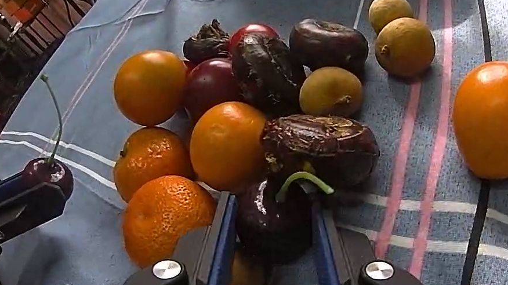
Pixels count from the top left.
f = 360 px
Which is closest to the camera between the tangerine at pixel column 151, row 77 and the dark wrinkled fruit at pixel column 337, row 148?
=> the dark wrinkled fruit
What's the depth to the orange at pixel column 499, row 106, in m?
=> 0.092 meters
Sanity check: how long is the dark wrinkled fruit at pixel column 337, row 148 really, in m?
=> 0.041 meters
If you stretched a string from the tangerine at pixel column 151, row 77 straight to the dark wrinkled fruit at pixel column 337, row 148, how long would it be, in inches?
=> 3.9 inches
